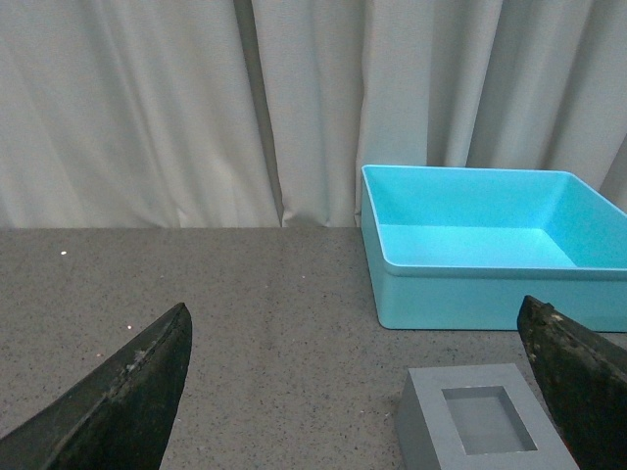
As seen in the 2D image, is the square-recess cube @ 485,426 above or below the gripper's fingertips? below
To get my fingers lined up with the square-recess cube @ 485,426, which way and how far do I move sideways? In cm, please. 11.7 cm to the right
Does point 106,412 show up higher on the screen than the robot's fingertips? no
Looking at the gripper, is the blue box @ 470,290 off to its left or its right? right
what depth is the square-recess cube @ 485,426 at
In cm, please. 28.6 cm
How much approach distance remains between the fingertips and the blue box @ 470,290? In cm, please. 24.3 cm
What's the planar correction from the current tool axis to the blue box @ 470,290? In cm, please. 15.3 cm to the right, 17.8 cm down
